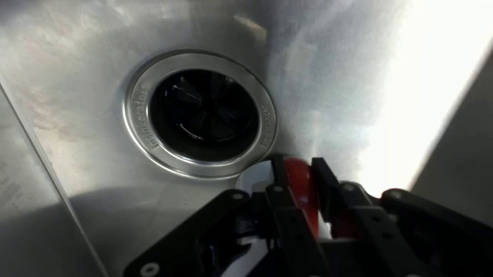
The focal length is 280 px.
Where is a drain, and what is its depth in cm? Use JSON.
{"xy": [201, 115], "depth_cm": 25.0}
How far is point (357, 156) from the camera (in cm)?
23.1
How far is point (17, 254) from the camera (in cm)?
22.0
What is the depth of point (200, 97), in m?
0.238
